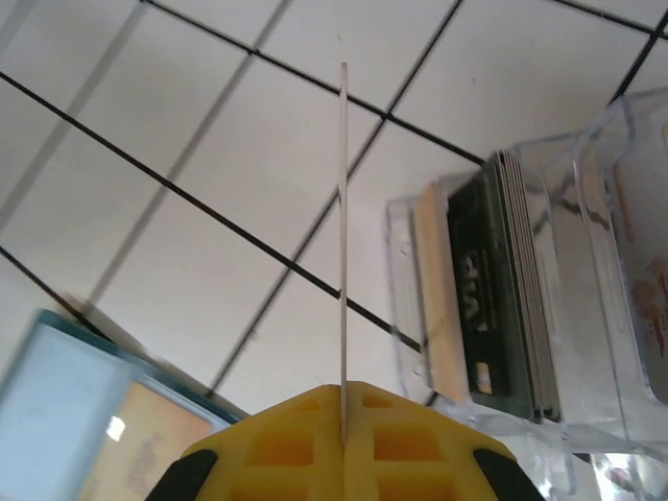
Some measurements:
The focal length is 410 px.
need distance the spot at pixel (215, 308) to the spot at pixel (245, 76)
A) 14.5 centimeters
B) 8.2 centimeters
A) 14.5 centimeters
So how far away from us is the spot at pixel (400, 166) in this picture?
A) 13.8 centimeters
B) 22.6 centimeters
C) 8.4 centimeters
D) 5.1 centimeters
B) 22.6 centimeters
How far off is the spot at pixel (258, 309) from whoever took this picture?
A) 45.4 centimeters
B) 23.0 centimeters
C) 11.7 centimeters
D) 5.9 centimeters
B) 23.0 centimeters
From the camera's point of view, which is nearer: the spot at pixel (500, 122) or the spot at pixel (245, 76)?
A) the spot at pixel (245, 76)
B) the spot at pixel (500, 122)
B) the spot at pixel (500, 122)
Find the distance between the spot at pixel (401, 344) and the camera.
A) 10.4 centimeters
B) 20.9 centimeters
B) 20.9 centimeters
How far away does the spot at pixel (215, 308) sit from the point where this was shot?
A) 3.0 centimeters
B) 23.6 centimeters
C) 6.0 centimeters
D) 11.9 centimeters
B) 23.6 centimeters
